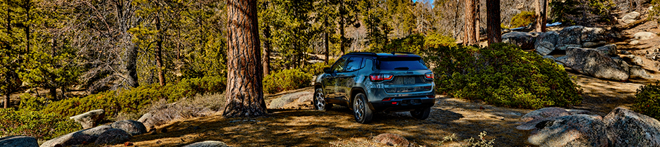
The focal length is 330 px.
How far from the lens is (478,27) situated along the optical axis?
66.9ft

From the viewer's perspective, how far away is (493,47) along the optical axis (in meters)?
11.2

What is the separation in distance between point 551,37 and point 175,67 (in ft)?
83.2

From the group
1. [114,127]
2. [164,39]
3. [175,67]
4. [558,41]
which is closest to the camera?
[114,127]

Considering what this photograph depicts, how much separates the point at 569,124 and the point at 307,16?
16705 mm

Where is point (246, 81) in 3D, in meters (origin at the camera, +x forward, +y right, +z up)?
(7.90, -1.86, -0.19)

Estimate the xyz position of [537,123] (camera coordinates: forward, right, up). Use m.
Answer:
(6.43, 4.32, -1.04)

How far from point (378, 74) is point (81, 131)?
17.9ft

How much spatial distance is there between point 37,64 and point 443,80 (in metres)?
19.7

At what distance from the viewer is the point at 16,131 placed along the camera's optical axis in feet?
26.5

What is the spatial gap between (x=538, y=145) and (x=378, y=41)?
75.0 feet

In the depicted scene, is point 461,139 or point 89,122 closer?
point 461,139

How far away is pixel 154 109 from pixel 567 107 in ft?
41.8

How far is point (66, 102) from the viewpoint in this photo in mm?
14550

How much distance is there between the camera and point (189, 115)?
9441 mm

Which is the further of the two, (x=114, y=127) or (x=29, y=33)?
(x=29, y=33)

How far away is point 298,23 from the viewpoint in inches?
751

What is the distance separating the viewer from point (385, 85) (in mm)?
6278

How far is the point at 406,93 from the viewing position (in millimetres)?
6354

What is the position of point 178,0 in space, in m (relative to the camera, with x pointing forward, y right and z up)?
(15.54, -6.56, 3.24)

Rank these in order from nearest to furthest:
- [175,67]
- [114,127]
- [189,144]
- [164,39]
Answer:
[189,144] → [114,127] → [164,39] → [175,67]

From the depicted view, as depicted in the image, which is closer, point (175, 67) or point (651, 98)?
point (651, 98)

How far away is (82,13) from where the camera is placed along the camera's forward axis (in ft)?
49.6
